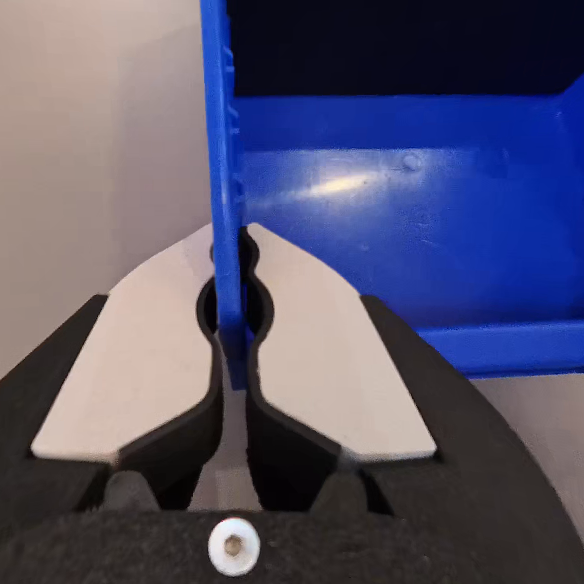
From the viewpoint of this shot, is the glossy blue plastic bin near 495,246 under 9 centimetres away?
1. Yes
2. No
2
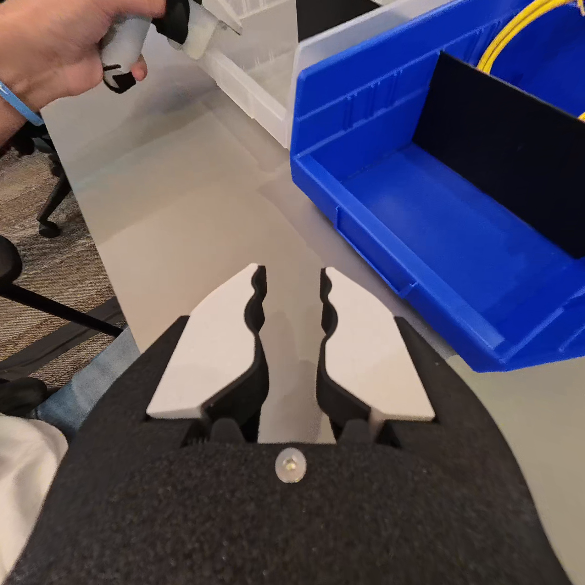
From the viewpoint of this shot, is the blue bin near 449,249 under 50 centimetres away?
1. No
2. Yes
2
